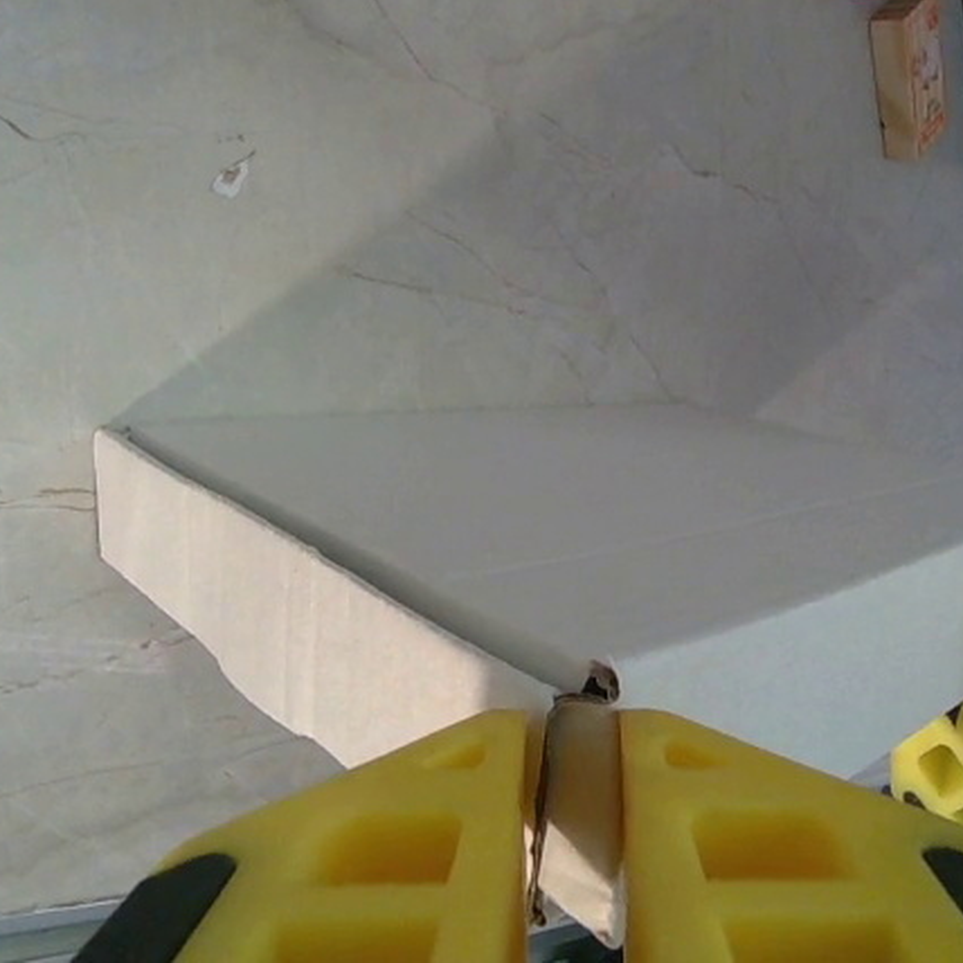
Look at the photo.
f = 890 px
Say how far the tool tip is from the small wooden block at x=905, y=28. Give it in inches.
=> About 12.7in from the small wooden block at x=905, y=28.
